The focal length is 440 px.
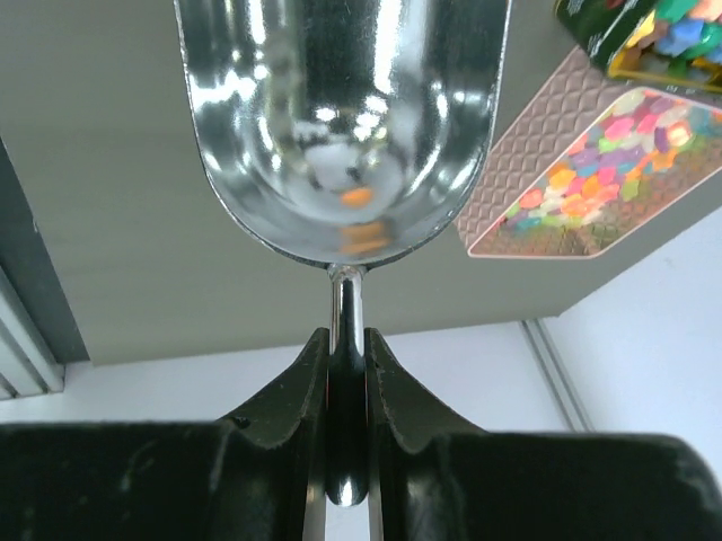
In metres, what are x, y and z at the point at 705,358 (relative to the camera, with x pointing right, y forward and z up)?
(0.447, 0.566, -0.110)

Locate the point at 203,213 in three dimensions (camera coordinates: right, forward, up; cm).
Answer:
(-11.3, 31.7, 4.4)

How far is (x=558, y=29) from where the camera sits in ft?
0.830

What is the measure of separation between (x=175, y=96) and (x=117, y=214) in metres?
0.106

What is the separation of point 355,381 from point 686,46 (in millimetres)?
303

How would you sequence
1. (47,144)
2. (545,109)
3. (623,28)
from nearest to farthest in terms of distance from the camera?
1. (623,28)
2. (47,144)
3. (545,109)

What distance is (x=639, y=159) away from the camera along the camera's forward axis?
1.215 feet

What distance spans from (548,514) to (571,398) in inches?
31.84

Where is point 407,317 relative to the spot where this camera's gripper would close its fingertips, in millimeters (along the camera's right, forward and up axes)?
(66, 443, -37)

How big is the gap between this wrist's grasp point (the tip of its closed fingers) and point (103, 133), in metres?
0.191

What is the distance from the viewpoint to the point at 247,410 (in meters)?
0.078

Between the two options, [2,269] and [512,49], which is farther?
[2,269]

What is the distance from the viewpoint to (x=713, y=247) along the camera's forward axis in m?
0.550

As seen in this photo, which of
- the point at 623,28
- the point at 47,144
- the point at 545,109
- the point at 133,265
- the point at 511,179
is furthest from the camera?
the point at 133,265

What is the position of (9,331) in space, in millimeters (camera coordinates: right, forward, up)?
(-302, 376, -50)

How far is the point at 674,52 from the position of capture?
269 millimetres

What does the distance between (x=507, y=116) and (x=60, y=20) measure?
0.258 metres

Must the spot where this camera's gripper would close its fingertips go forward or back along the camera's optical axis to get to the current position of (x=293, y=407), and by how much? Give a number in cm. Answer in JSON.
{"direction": "back", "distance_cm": 6.8}

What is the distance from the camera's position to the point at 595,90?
0.256 meters

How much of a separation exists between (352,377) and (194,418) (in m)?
0.495

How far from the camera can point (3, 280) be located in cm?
33.2

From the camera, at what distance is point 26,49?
0.194 meters

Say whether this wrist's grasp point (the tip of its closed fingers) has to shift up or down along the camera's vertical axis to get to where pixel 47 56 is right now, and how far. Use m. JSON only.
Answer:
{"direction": "up", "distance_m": 0.119}

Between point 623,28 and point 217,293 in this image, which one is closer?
point 623,28

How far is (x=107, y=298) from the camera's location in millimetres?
378

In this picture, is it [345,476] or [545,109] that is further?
[545,109]

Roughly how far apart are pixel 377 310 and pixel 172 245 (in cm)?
27.4
